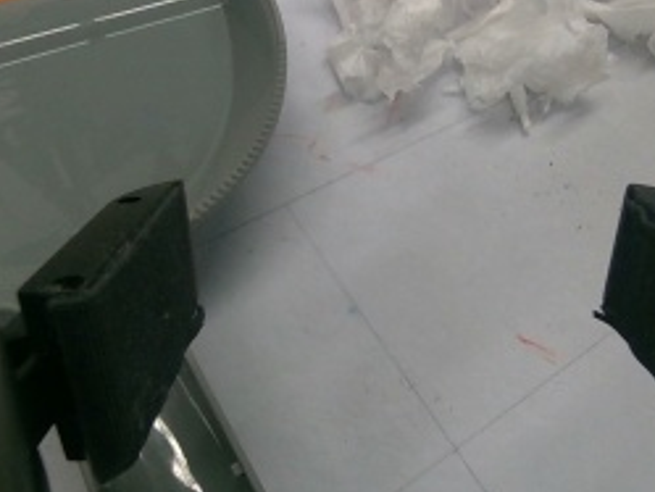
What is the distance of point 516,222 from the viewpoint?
189 millimetres

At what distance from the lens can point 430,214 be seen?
0.618 feet

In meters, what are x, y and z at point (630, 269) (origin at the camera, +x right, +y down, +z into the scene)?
(0.052, 0.004, 0.095)

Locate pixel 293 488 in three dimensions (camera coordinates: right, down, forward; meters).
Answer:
(-0.009, 0.062, 0.144)

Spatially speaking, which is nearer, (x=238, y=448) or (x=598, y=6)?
(x=238, y=448)

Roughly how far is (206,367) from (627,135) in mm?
175

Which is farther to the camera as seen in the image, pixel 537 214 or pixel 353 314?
pixel 537 214

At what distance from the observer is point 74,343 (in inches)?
2.78

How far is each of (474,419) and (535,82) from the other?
12.3 centimetres

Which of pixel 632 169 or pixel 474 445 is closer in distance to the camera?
pixel 474 445

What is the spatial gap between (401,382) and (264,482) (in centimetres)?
4.5

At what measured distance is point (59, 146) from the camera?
192 mm

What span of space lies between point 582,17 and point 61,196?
0.615ft

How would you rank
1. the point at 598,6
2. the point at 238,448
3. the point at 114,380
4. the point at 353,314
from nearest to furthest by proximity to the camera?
the point at 114,380 < the point at 238,448 < the point at 353,314 < the point at 598,6

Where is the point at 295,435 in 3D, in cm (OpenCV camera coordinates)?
(-0.8, 5.1, 15.1)

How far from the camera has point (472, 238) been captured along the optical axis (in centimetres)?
18.5

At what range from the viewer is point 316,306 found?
6.68 inches

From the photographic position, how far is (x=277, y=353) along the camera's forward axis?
0.162 meters

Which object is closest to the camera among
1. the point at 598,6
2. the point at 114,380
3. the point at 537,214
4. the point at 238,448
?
the point at 114,380

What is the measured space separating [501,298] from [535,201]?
1.63 inches

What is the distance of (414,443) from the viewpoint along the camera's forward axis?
152mm

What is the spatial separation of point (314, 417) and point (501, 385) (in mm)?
55

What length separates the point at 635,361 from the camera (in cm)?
16.7
